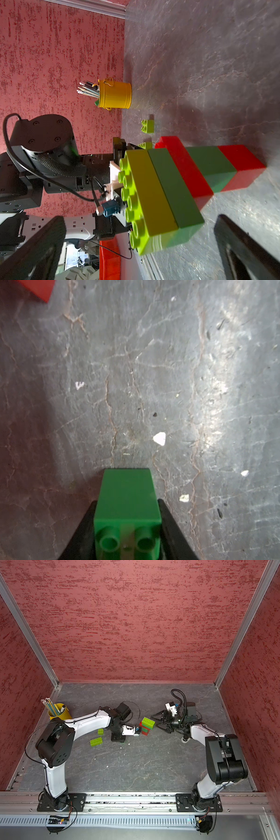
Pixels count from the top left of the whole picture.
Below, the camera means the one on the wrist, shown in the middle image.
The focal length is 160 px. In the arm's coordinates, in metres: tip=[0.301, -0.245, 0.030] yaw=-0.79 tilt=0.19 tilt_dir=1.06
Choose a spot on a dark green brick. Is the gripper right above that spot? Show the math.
Dark green brick: at (126, 493)
Where the gripper would land: (127, 508)
Gap right in the picture: about 0.001 m
Gap up in the picture: about 0.015 m
Picture right, in the arm's axes = (cos(yaw), sin(yaw)) = (cos(-0.79), sin(-0.79)) = (0.704, -0.710)
Picture up, in the arm's axes = (-sin(yaw), cos(yaw)) = (0.710, 0.704)
Move = gap right * picture right + gap up * picture up = 0.001 * (0.704, -0.710) + 0.015 * (0.710, 0.704) = (0.011, 0.010) m
Goal = tip + move = (0.301, -0.245) + (0.011, 0.010) = (0.312, -0.235) m
Distance to move = sqrt(0.011^2 + 0.010^2) = 0.015 m
Lined up (within 0.02 m)? 0.015 < 0.02, so yes
